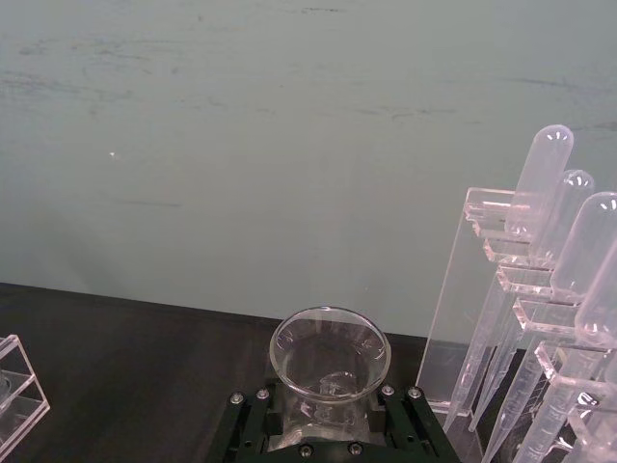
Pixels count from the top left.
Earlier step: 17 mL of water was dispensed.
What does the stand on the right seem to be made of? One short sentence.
It seems to be made of clear plastic, like acrylic.

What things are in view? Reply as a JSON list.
["glass vessel", "black gripper", "clear rack", "translucent bulb-topped droppers", "clear partial frame", "dark tabletop", "pale wall"]

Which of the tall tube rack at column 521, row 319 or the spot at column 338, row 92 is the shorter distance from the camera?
the tall tube rack at column 521, row 319

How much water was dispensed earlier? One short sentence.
17 mL of water was dispensed.

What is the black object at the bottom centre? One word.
Gripper

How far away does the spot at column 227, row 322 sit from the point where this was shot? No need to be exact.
373 mm

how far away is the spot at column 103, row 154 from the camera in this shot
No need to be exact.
626 mm

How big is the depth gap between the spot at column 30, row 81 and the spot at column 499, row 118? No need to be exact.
82 mm

